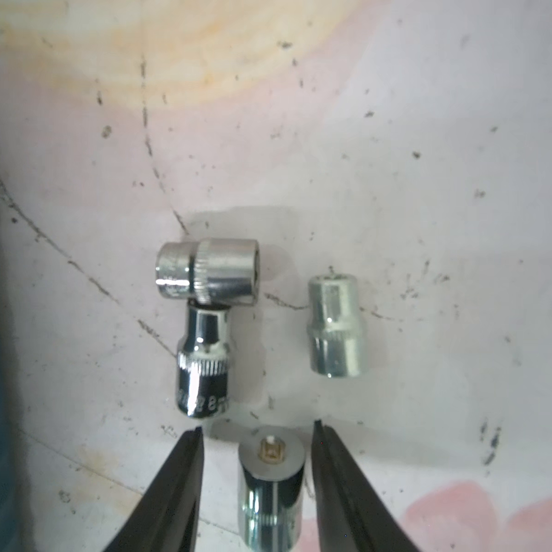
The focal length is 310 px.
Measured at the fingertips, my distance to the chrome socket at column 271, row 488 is 13 mm.
